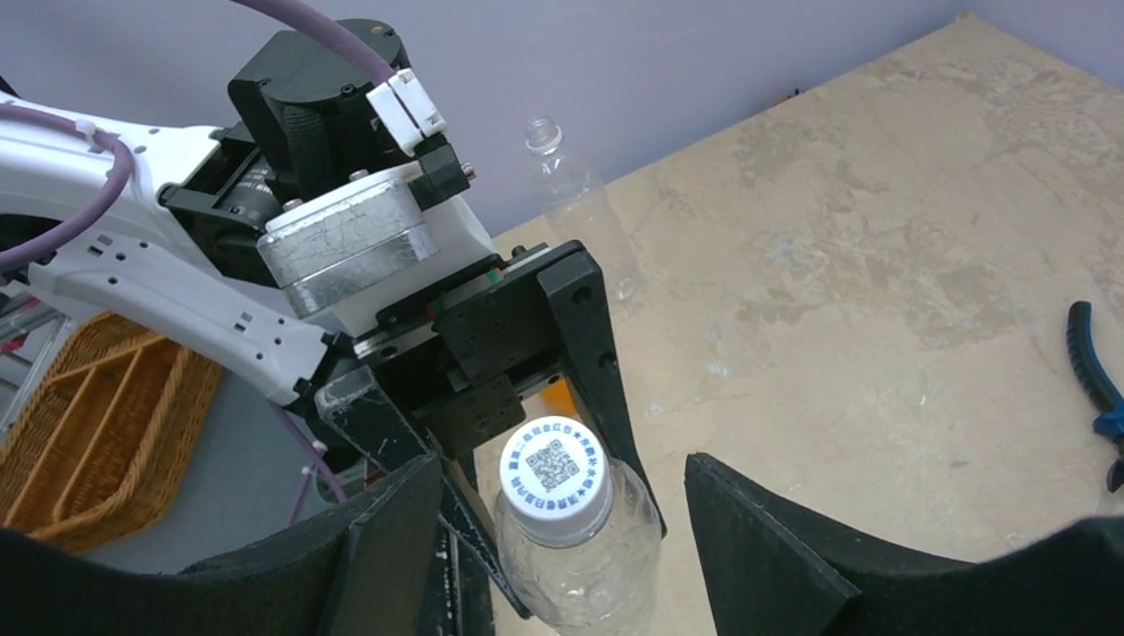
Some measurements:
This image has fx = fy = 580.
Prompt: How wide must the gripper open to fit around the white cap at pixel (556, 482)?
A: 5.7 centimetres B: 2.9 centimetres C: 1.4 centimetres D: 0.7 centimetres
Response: B

